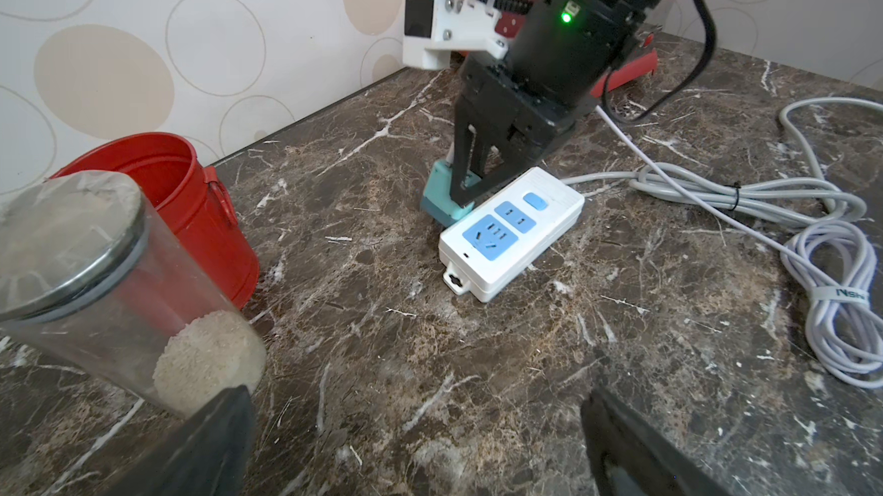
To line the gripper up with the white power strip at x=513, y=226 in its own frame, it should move 8.0 centimeters right and 4.2 centimeters down.
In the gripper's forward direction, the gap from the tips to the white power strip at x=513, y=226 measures 17.5 centimeters.
